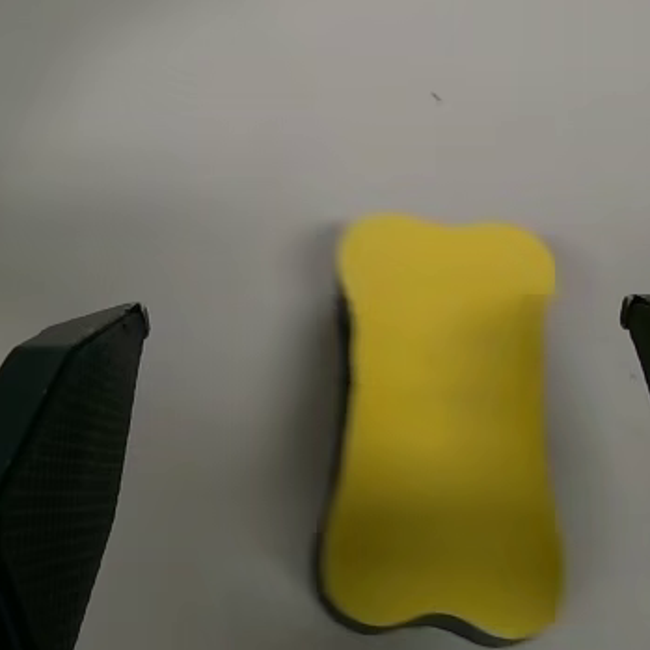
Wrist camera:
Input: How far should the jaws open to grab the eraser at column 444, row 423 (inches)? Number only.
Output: 1.3
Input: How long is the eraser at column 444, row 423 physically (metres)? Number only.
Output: 0.068
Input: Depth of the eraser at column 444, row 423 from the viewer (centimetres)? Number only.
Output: 11.9
